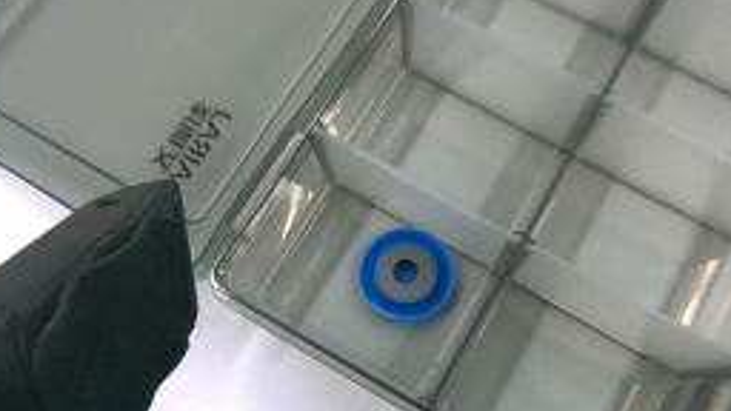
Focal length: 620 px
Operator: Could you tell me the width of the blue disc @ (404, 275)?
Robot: 2.9 centimetres
